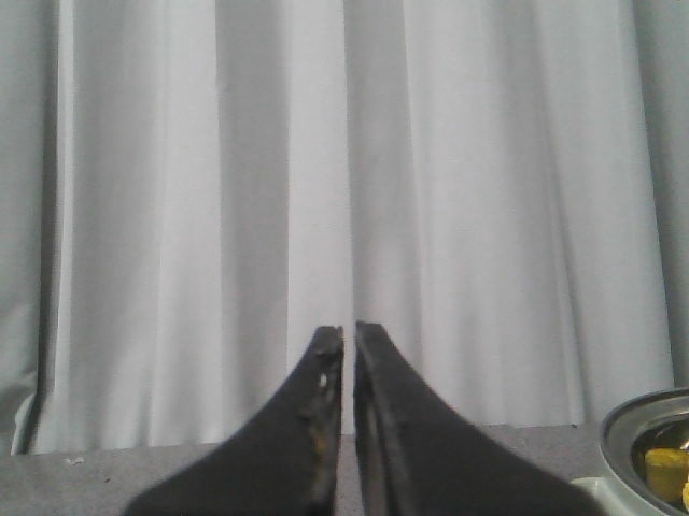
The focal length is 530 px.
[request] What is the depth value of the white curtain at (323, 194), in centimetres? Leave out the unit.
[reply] 68.5
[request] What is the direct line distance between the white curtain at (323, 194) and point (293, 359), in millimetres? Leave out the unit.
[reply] 221
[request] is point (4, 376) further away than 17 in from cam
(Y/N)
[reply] Y.
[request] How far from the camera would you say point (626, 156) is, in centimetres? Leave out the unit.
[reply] 66.3
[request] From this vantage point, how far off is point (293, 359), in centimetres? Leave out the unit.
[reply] 69.9
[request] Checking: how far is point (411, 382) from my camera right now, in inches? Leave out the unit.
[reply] 3.4
